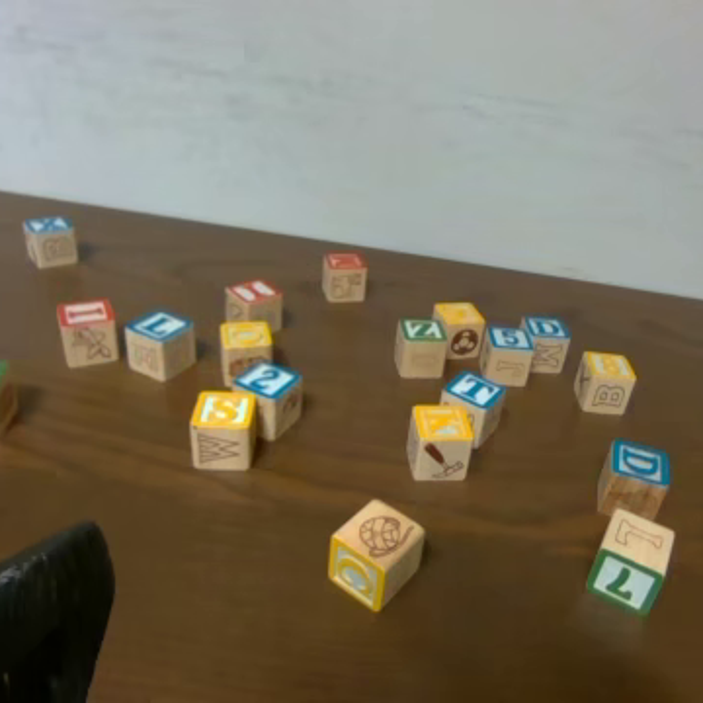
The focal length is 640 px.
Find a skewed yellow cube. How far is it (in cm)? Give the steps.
Location: (377, 539)
Edges: (344, 588), (404, 516)
Apparent size = sqrt((404 - 344)^2 + (588 - 516)^2) = 94 px
Physical size: about 4.1 cm
Depth = focal length * physical size / apparent size = 640 * 4.1 / 94 = 27.9 cm
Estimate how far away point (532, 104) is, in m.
0.547
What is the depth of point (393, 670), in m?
0.253
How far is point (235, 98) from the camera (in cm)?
56.3
